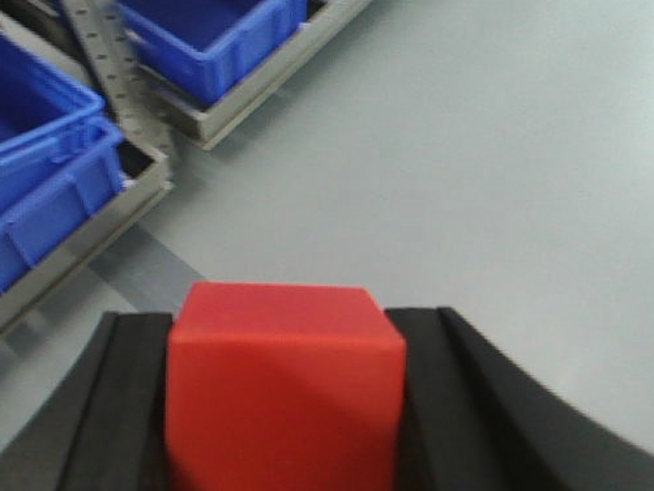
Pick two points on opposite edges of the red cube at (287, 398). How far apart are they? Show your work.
Physical span ≈ 3.4 cm
Edge pixels: (167, 398), (401, 398)
Span in the image = 401 − 167 = 234 px
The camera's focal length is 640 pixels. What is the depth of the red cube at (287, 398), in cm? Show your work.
Distance from the camera = focal length × physical span / span in the image = 640 × 3.4 / 234 = 9.3 cm
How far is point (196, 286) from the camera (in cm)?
11.4
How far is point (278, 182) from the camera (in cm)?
146.3
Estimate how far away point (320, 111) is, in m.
1.576
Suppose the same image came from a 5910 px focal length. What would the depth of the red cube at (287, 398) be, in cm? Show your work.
Distance from the camera = focal length × physical span / span in the image = 5910 × 3.4 / 234 = 85.9 cm
